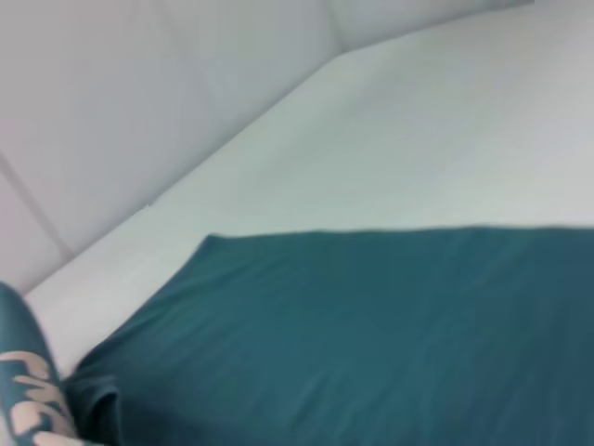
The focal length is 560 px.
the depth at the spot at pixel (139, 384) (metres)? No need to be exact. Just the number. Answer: 0.51
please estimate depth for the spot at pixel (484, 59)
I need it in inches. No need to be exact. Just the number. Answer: 33
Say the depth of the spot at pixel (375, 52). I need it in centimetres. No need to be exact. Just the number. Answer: 118
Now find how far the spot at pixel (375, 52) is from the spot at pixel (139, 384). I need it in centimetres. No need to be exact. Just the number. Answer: 88
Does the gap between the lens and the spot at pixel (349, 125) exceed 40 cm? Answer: yes
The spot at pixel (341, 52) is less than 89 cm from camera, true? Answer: no
